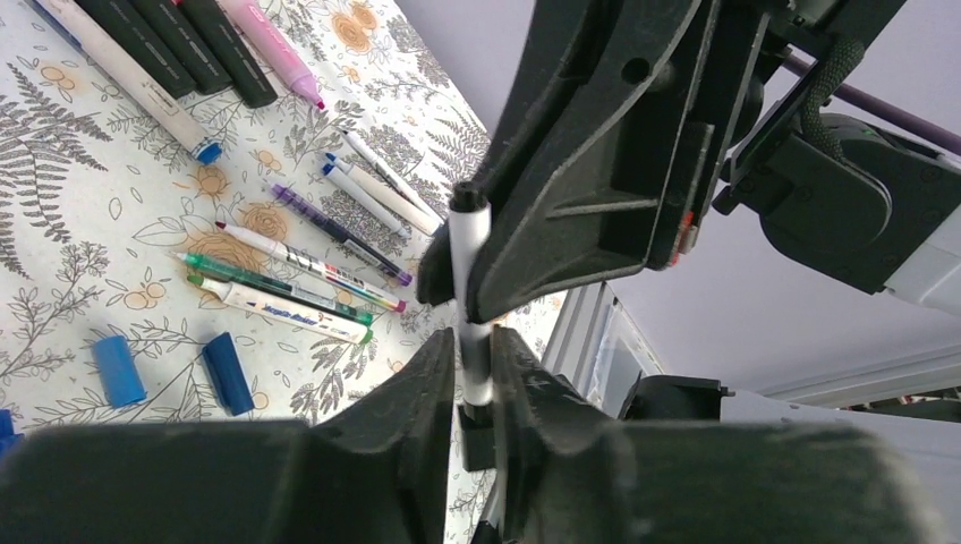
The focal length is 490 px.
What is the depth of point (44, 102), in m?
0.236
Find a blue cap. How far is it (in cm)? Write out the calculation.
Position in the image: (111, 351)
Opposite edges: (107, 338), (129, 404)
Size in pixels = sqrt((129 - 107)^2 + (404 - 338)^2) = 70 px
Real size ≈ 3.1 cm
Depth = focal length * real size / size in pixels = 490 * 3.1 / 70 = 21.7 cm
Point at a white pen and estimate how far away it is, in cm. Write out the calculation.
Position in the image: (345, 184)
Opposite edges: (324, 166), (409, 237)
Size in pixels = sqrt((409 - 324)^2 + (237 - 166)^2) = 111 px
Real size ≈ 8.3 cm
Depth = focal length * real size / size in pixels = 490 * 8.3 / 111 = 36.6 cm
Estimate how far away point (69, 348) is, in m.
0.207
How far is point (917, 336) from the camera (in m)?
0.552
